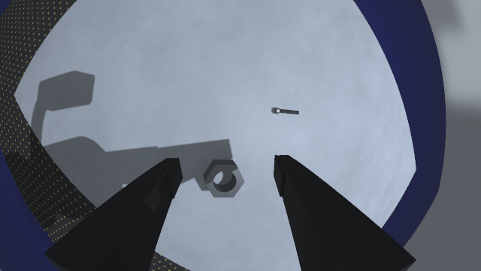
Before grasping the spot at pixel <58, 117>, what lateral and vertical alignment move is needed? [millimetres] 177 mm to the left and 43 mm up
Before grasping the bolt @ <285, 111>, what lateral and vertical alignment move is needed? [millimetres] 56 mm to the right and 27 mm up
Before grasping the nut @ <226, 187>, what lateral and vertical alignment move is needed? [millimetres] 3 mm to the left and 39 mm down
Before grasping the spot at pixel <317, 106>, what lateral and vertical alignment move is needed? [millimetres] 98 mm to the right and 30 mm up
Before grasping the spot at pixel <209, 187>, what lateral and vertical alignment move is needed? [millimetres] 17 mm to the left and 31 mm down
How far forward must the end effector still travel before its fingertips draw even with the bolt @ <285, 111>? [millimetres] ~59 mm
